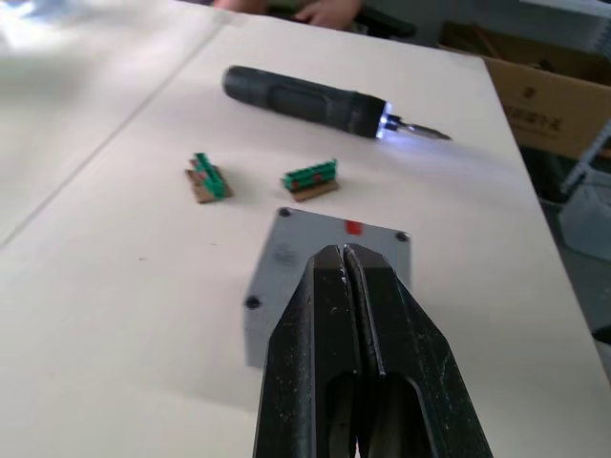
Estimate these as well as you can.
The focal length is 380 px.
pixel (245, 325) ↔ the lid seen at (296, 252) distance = 46 mm
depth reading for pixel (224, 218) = 285 mm
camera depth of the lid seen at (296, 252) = 198 mm
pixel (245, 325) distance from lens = 176 mm
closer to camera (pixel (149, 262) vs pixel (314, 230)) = pixel (314, 230)
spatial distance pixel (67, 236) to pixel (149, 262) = 65 mm
